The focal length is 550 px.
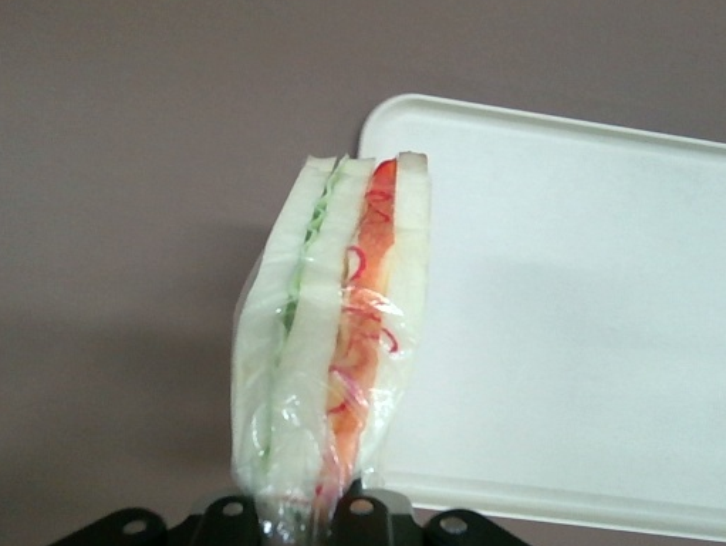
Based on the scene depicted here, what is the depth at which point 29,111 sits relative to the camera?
35.1cm

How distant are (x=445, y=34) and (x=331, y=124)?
0.096 m

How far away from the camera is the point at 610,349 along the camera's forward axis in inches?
14.73

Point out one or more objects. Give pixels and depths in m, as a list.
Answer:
- tray (608, 323): 0.374 m
- sandwich (334, 351): 0.139 m

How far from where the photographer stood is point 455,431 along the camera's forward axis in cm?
36.7

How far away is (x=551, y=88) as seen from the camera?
1.220 ft

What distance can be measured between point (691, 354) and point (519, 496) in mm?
153

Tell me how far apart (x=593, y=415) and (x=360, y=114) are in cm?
25.6

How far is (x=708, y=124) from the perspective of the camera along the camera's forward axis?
378mm

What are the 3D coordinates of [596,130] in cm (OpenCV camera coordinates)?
(15.5, -9.5, 37.0)

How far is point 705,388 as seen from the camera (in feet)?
1.241

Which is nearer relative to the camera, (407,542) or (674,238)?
(407,542)

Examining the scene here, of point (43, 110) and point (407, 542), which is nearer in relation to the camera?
point (407, 542)

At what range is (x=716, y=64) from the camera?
1.242 ft

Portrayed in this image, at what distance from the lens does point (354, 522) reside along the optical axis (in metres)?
0.110

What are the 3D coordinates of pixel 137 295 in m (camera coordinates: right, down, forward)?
(-0.147, 0.014, 0.356)

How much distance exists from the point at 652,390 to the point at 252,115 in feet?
1.071
